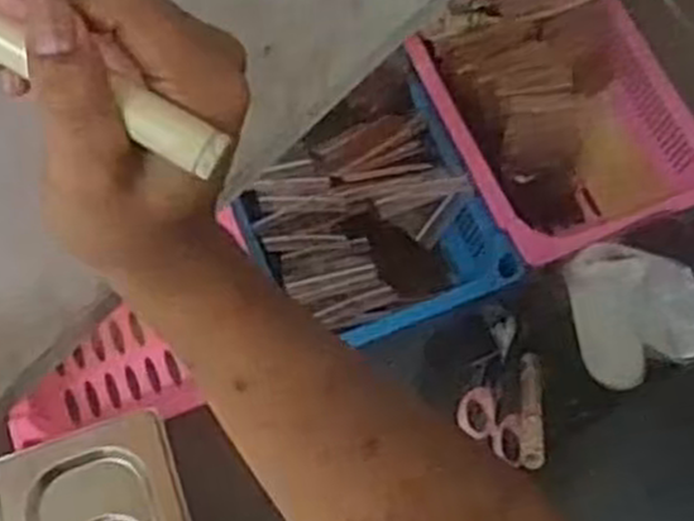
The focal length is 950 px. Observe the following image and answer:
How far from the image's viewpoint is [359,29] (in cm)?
45.3

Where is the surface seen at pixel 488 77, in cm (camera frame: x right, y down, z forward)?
(11.4, -14.8, 76.4)

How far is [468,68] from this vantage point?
2.545 feet

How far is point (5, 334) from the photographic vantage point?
0.353 meters

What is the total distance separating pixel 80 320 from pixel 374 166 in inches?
15.85

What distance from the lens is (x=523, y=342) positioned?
741mm

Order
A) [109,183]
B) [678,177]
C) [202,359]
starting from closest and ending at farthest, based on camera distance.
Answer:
1. [109,183]
2. [202,359]
3. [678,177]

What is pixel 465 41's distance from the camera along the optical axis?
792mm

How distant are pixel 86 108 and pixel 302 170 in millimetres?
513

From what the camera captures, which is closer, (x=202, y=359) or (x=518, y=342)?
(x=202, y=359)

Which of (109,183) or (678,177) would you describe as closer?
(109,183)

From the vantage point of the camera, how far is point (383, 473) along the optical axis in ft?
1.255

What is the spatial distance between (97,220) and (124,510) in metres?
0.360

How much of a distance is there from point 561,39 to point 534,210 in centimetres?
17.4

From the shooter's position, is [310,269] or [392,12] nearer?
[392,12]

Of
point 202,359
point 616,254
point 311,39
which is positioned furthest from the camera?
point 616,254

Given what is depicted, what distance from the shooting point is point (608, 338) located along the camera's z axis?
0.682 meters

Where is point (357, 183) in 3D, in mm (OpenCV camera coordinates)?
(8, -60, 743)

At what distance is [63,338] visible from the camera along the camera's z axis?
0.371 m

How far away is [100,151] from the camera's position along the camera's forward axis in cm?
27.7

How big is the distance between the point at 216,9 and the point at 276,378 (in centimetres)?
15.5

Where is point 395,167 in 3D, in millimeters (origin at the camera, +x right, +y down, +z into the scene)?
(38, -73, 743)

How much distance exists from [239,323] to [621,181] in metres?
0.538
